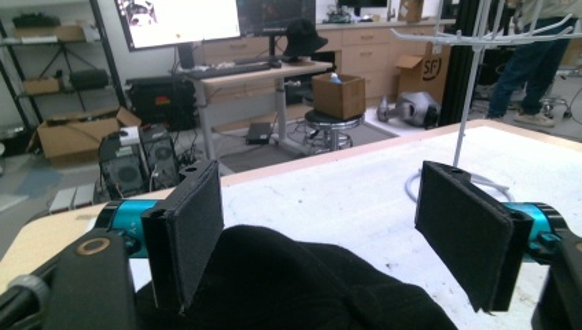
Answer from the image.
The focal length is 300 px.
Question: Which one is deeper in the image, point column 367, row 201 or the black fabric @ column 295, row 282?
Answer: Point column 367, row 201 is further away.

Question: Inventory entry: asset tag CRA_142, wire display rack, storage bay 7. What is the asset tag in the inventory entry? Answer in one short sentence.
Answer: The asset tag is CRA_142.

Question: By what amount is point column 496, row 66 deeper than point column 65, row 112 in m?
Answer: Something like 0.68 meters.

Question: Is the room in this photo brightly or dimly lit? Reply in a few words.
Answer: Fairly brightly lit.

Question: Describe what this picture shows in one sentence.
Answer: Two black gripper jaws with teal parts are over a white tabletop with black fabric between them and a wire rack standing on it, in a cluttered workroom with desks, monitors, shelves and cardboard boxes.

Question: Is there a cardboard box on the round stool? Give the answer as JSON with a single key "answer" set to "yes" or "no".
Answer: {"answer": "yes"}

